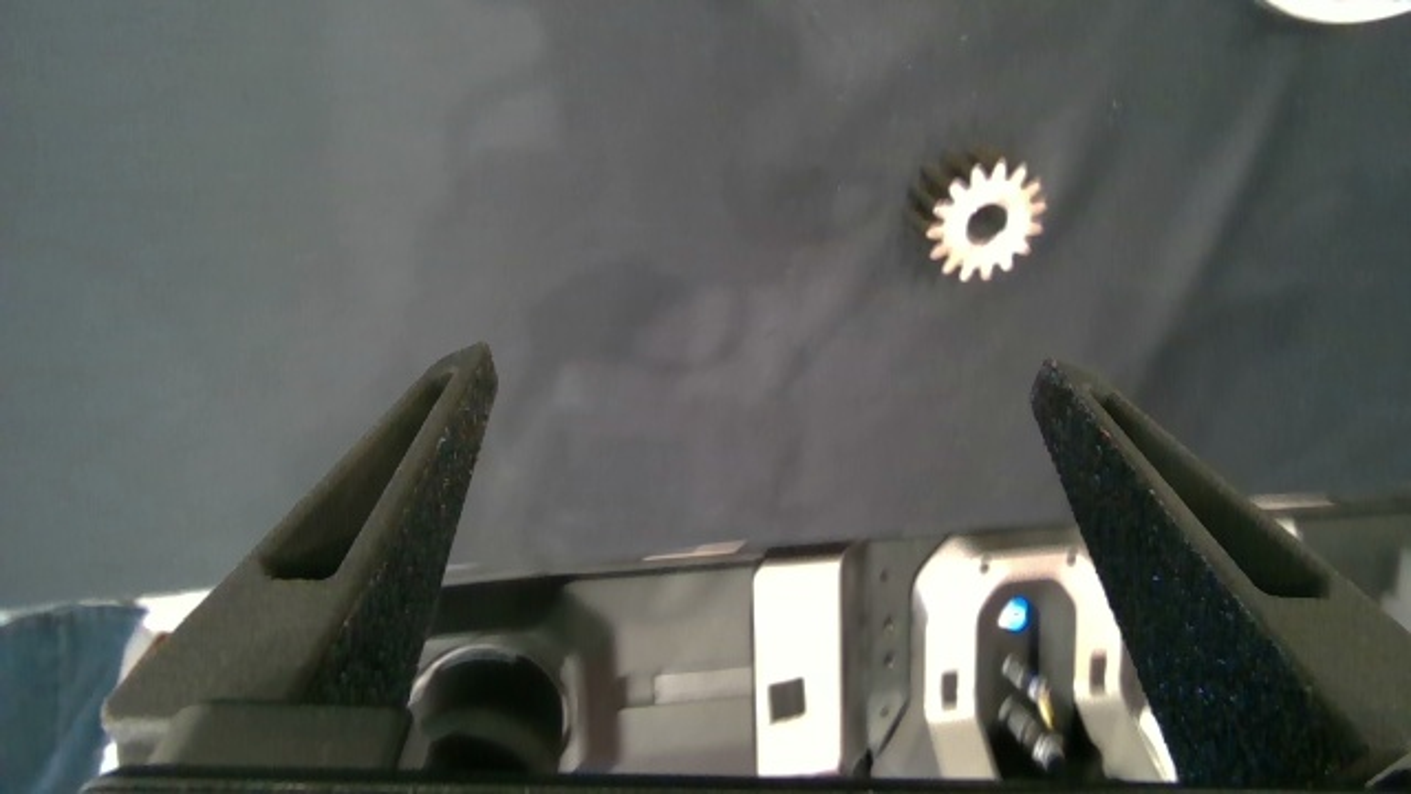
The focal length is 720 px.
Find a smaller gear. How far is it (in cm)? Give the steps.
Location: (982, 199)
Edge pixels: (924, 233), (1044, 204)
Size in pixels = sqrt((1044 - 924)**2 + (233 - 204)**2) = 123 px
Actual size ~ 4.2 cm
Distance = focal length * actual size / size in pixels = 720 * 4.2 / 123 = 24.6 cm
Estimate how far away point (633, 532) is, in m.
0.339
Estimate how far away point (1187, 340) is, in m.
0.314
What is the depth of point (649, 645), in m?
0.413
